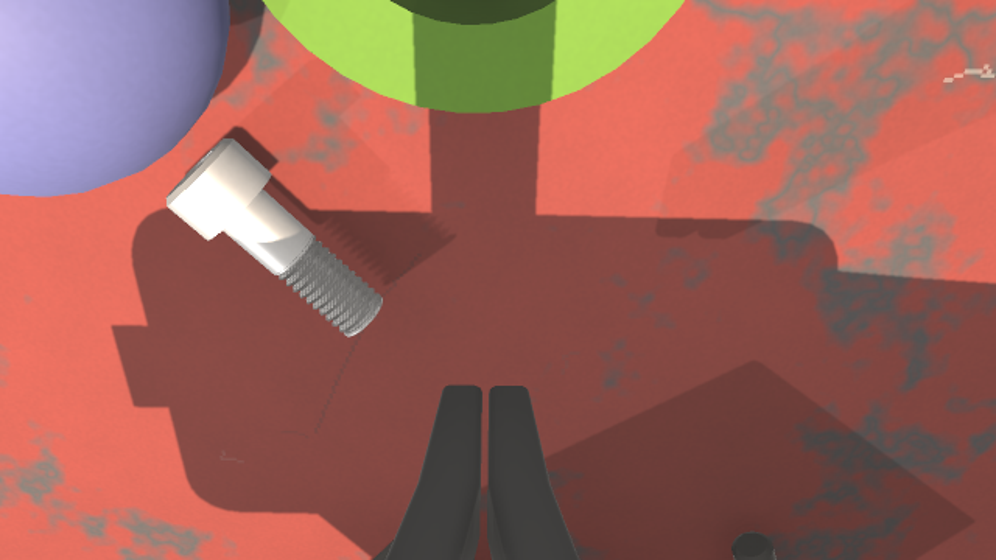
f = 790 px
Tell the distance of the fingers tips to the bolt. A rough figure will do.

The bolt sits 4 cm from the gripper's fingertips.

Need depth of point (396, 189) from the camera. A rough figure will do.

The depth at point (396, 189) is 11 cm.

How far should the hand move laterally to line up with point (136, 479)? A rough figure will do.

To be in line with point (136, 479), the fingertips should slide 6 cm left.

